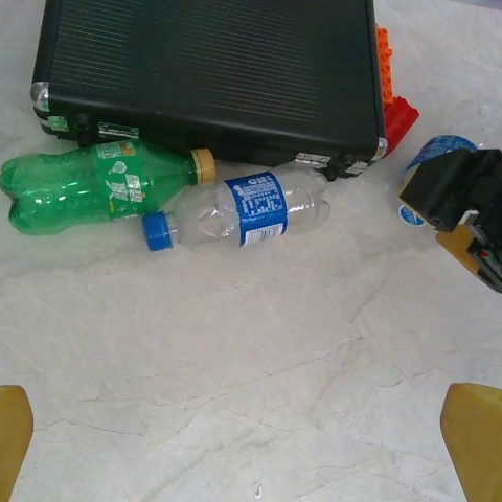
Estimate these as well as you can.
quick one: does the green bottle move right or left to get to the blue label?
Right.

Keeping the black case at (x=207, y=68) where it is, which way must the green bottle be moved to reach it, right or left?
Right.

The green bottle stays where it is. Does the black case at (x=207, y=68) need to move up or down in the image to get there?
Down.

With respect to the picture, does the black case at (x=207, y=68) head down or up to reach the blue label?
Down.

